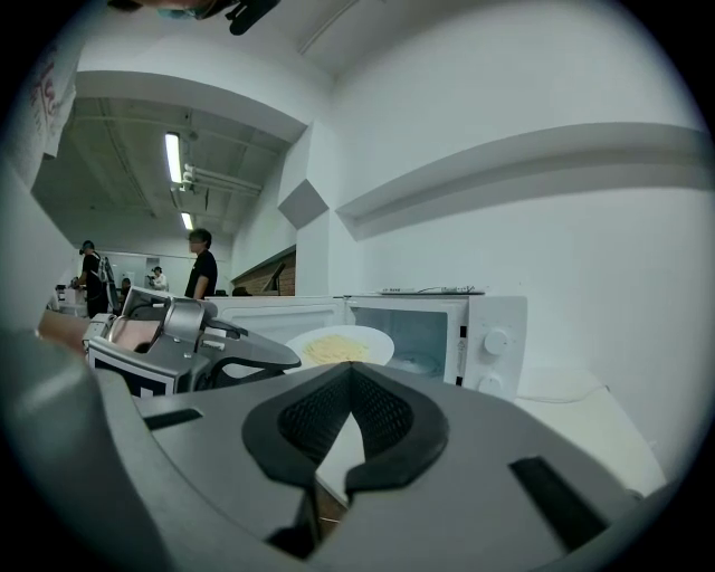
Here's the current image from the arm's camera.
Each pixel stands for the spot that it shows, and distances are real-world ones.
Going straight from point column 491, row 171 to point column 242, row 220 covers 4.65 m.
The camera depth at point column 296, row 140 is 0.99 m.
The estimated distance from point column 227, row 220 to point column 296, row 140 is 4.33 m.
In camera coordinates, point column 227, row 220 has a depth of 3.87 m.
